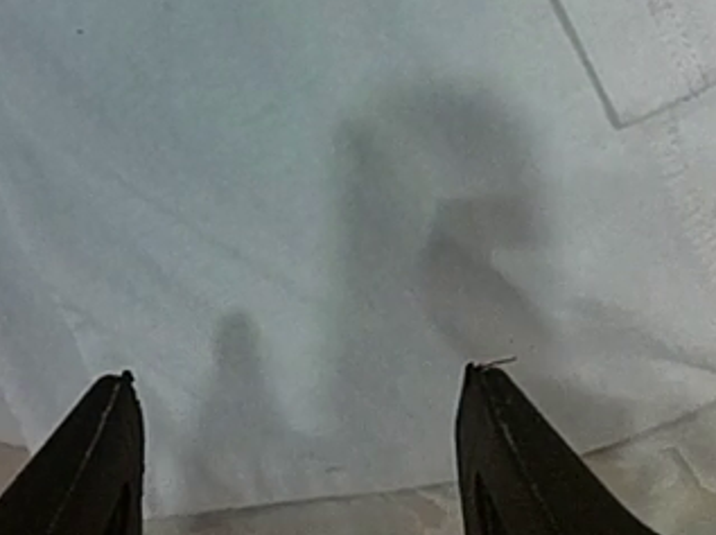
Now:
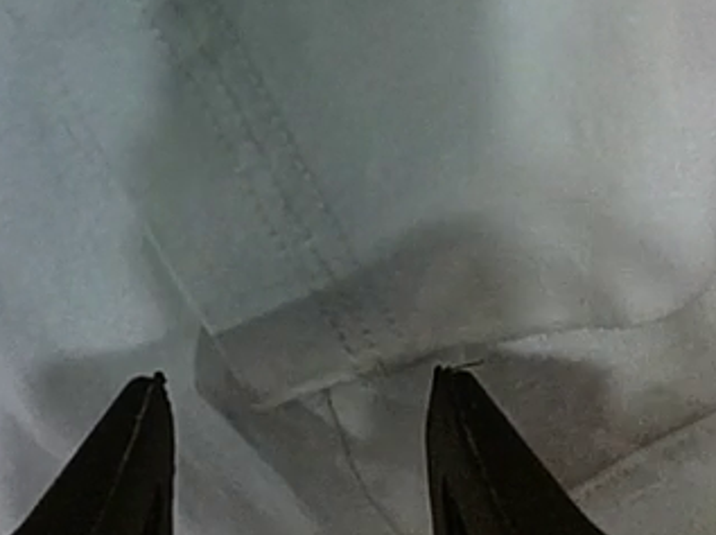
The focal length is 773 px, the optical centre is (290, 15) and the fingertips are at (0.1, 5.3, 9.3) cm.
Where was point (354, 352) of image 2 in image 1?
[683, 65]
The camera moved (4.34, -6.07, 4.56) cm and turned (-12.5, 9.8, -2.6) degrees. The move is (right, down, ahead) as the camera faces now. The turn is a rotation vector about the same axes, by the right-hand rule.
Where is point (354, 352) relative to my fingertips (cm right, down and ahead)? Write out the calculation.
Same point in image 1: (683, 65)
Lens distortion: large, but it mostly cancels out here
Without the rotation = (683, 65) rotated by (12.5, -9.8, 2.6) degrees = (532, -89)
Shift in y = -89 − 352 = -441 px
Pixels from centre = -89 − 15 = -104 px
Depth = (focal length × move down − pixels from centre × move ahead) / shift = (773 × (-6.07) − (-104) × 4.56) / (-441) = (-4692.11 − (-474.24)) / (-441) = -4217.87 / (-441) = 9.6 cm
Right of the camera ≈ 0.8 cm
Down from the camera ≈ 4.5 cm
Offset = (right, down, depth) − fingertips = (0.8, 4.5, 9.6) − (0.1, 5.3, 9.3) = (0.7, -0.8, 0.3) cm
Between the fingers? maybe
